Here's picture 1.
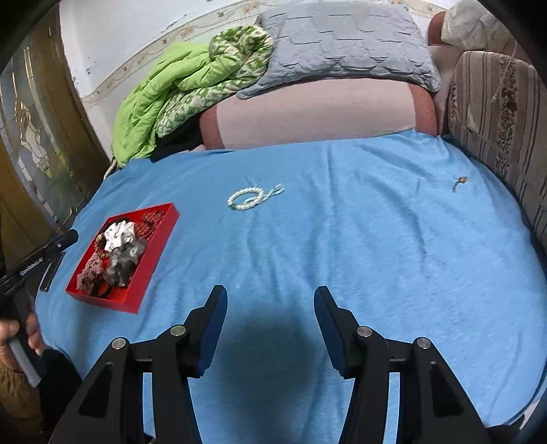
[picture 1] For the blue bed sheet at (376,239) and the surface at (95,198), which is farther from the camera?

surface at (95,198)

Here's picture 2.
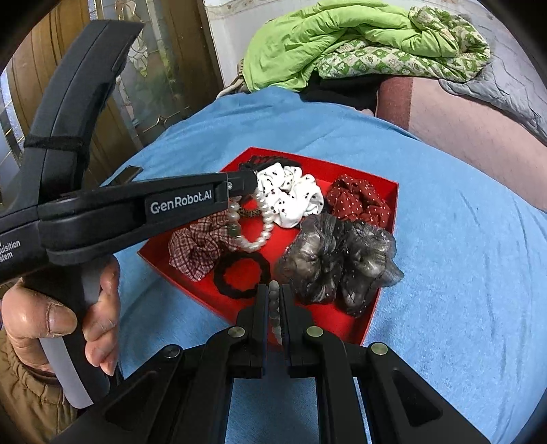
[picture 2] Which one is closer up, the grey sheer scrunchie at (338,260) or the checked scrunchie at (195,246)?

grey sheer scrunchie

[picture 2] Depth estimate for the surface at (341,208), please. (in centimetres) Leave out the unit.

21.7

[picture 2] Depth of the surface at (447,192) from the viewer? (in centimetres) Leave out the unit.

25.8

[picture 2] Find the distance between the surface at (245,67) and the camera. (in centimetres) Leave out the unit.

59.1

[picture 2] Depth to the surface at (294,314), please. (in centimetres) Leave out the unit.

9.3

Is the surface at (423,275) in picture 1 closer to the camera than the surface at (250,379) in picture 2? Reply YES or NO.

NO

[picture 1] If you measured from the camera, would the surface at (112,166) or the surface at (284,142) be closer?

surface at (284,142)

